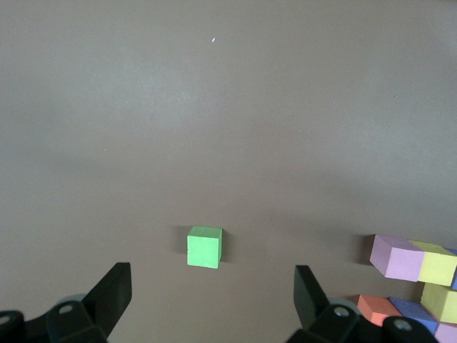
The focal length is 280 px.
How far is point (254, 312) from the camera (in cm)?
60.1
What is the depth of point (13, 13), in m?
0.532
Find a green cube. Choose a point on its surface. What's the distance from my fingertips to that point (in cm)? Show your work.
Where the fingertips would meet: pixel (213, 279), depth ≈ 16.4 cm
Green cube: pixel (203, 239), depth ≈ 51.8 cm
Forward = object depth − fingertip depth = 51.8 − 16.4 = 35.4 cm
Right of the fingertips ≈ -4.0 cm
Down from the fingertips ≈ 5.8 cm
Total distance = √(forward² + right² + down²) = √(35.4² + (-4.0)² + 5.8²) = 36.1 cm
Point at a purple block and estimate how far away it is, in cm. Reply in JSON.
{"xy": [398, 259], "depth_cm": 50.0}
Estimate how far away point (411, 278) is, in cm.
50.5
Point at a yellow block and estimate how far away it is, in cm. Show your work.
Pixel: (440, 262)
Edges: (428, 282), (434, 244)
Apparent size = √((434 − 428)² + (282 − 244)²) = 38 px
Actual size ≈ 7.3 cm
Depth = focal length × actual size ÷ apparent size = 280 × 7.3 ÷ 38 = 53.8 cm
